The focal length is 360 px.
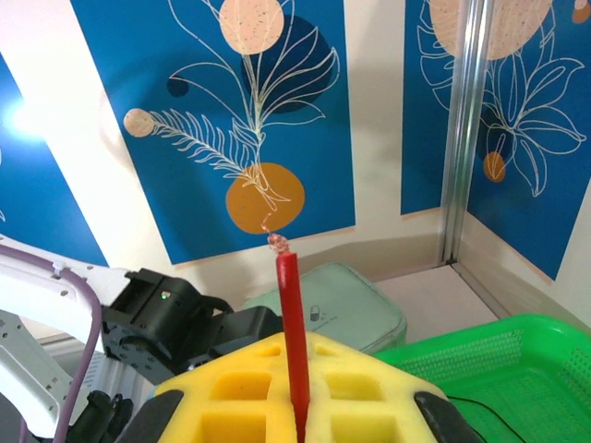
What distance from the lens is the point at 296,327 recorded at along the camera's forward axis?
0.220ft

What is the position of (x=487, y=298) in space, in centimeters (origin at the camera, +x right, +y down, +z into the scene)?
(41.2, 16.4, 76.8)

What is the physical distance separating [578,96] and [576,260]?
0.799 feet

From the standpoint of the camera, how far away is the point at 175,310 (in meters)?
0.30

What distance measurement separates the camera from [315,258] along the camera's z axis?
2.786 ft

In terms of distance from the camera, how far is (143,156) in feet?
2.15

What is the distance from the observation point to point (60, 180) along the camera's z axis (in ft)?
2.13

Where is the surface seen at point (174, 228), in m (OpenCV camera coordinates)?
(-0.242, 0.014, 0.740)

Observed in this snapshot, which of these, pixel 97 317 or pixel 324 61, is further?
pixel 324 61

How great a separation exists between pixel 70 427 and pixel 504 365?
0.66 meters

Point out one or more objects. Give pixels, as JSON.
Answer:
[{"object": "thick red cable", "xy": [291, 315]}]

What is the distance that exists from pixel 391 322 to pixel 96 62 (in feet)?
2.12

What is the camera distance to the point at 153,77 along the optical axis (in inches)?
23.52

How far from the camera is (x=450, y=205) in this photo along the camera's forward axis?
825 mm

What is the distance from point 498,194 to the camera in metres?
0.70

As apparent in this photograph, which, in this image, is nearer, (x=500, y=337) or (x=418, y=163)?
(x=500, y=337)

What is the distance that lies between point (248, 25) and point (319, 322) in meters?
0.52

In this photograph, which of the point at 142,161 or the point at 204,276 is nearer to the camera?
the point at 142,161
